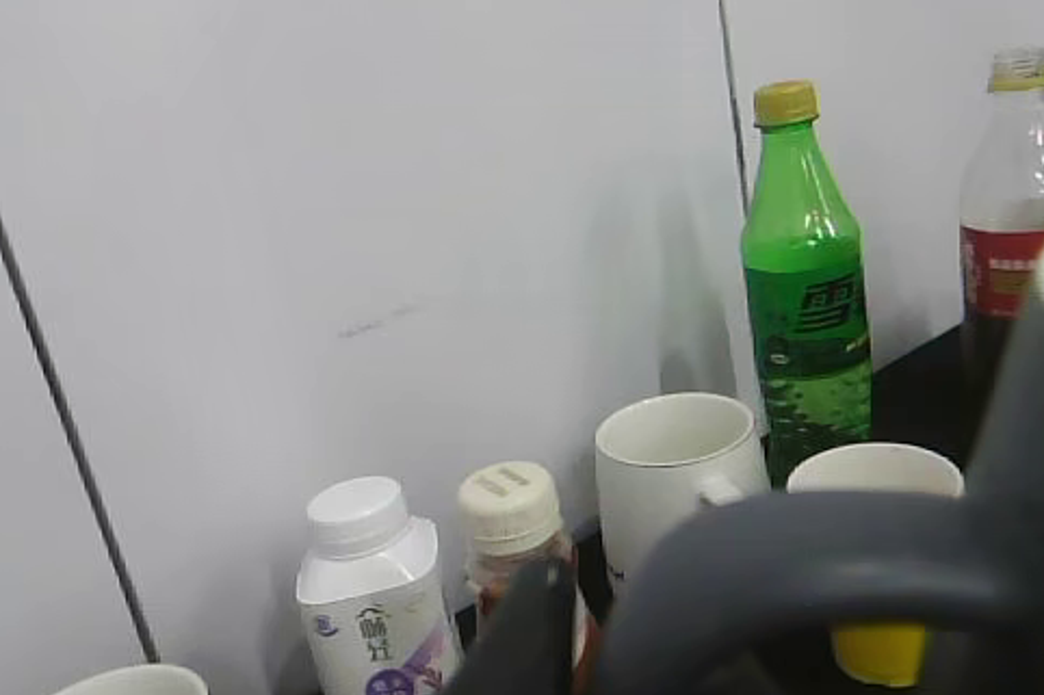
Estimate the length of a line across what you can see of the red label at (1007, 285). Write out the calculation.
Physical size: about 4.9 cm
Edges: (1007, 317), (1009, 233)
Size in the image = sqrt((1009 - 1007)^2 + (317 - 233)^2) = 84 px
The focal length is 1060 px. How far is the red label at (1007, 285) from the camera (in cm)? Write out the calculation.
Depth = focal length * physical size / size in the image = 1060 * 4.9 / 84 = 61.8 cm
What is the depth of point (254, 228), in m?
0.475
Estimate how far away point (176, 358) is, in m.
0.462
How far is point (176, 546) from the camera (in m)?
0.474
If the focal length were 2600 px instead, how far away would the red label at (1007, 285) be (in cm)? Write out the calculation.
Depth = focal length * physical size / size in the image = 2600 * 4.9 / 84 = 151.7 cm
